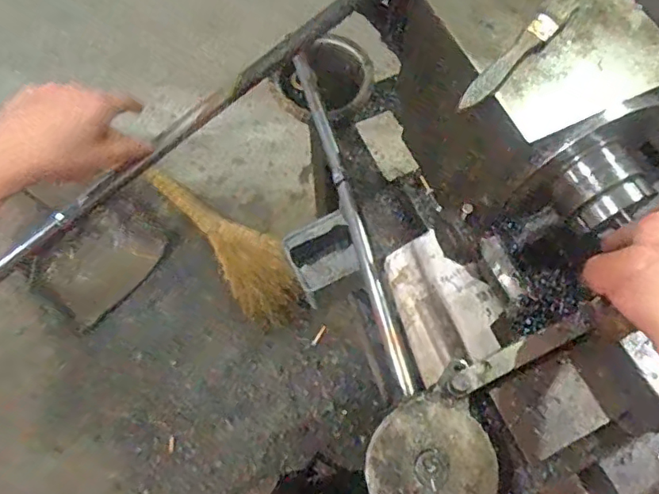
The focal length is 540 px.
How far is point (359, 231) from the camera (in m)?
0.520
